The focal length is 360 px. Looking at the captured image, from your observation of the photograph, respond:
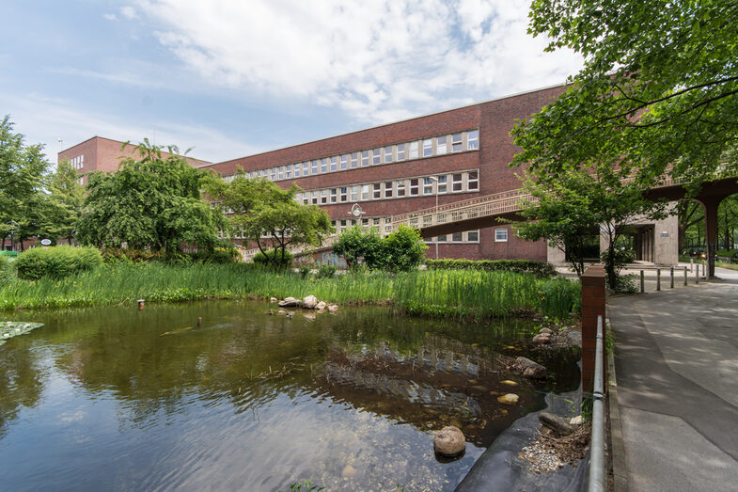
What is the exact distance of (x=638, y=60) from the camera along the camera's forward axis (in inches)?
258

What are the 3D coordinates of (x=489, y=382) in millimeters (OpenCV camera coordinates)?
(1664, 1885, 5047)

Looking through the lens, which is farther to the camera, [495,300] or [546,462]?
[495,300]

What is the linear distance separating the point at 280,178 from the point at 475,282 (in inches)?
1416

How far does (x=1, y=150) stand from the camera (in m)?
23.9

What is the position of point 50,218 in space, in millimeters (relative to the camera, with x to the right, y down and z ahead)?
(-29233, -2501, 33469)

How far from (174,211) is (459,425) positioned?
16.6m

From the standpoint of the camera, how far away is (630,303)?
1032 centimetres

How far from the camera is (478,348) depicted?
6727 millimetres

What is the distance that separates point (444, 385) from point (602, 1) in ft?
24.6

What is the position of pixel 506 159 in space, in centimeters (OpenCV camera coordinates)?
(1061, -669, 2822)

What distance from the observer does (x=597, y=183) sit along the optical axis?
39.2 feet

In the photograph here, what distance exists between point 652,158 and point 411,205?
22.8m

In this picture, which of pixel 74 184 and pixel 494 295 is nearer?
pixel 494 295

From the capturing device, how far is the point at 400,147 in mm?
33281

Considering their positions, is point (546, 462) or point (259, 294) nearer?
point (546, 462)

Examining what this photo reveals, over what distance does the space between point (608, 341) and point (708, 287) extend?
42.7 ft

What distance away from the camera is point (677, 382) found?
4129 millimetres

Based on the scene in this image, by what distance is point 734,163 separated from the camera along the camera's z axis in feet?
42.9

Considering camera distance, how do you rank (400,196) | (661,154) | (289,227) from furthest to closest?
(400,196)
(289,227)
(661,154)

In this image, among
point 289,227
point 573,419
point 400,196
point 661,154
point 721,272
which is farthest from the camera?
point 400,196

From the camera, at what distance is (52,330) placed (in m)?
8.13

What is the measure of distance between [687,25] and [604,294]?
5852 mm
